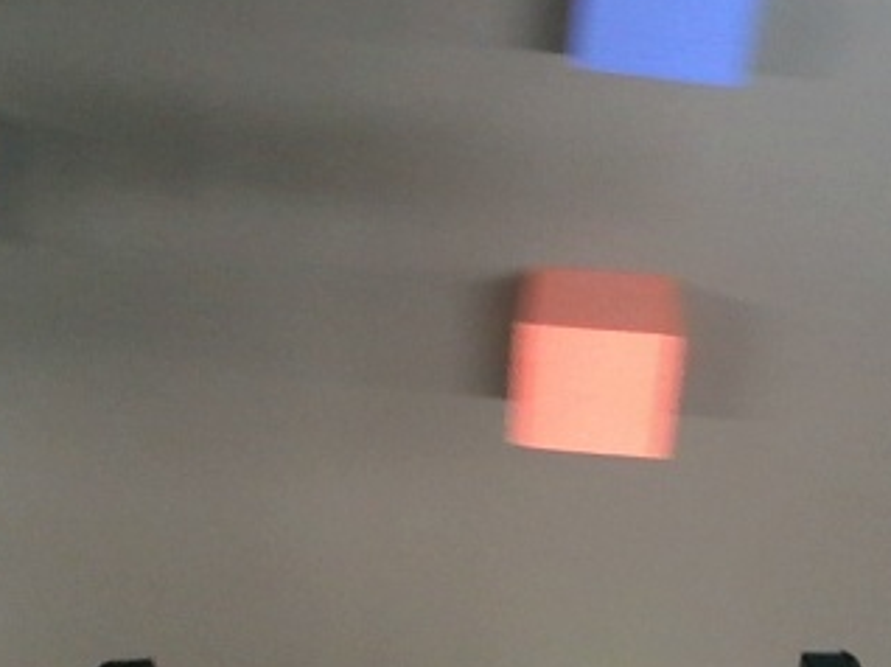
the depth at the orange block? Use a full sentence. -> The estimated depth of the orange block from the camera is 44.1 centimeters.
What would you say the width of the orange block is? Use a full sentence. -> The physical width of the orange block comes out to 7.0 centimeters.
